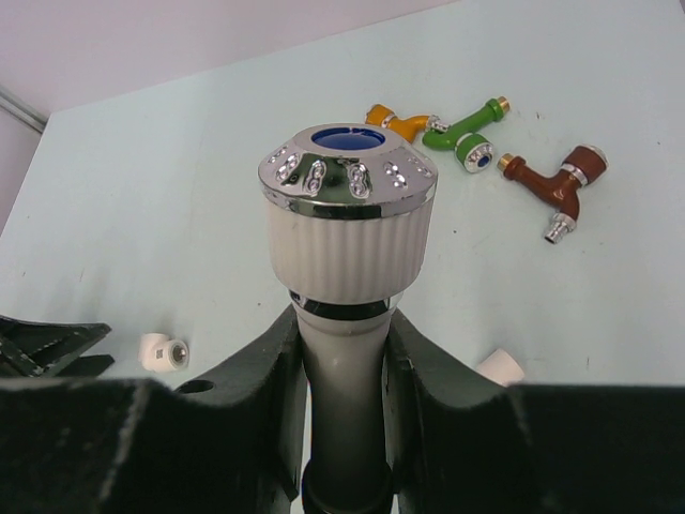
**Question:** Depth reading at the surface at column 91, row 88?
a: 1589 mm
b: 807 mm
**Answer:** b: 807 mm

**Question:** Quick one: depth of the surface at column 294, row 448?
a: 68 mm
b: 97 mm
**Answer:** b: 97 mm

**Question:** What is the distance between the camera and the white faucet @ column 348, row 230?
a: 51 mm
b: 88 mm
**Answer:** b: 88 mm

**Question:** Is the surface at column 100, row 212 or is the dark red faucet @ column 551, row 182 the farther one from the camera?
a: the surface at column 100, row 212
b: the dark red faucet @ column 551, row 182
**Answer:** a: the surface at column 100, row 212

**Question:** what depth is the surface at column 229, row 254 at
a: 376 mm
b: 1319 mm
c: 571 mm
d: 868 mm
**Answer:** c: 571 mm

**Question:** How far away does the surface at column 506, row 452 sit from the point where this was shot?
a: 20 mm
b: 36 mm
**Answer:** b: 36 mm

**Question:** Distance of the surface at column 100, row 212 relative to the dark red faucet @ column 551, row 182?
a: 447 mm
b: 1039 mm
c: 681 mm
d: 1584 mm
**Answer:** c: 681 mm

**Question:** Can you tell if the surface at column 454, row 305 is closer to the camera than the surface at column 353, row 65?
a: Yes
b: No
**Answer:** a: Yes

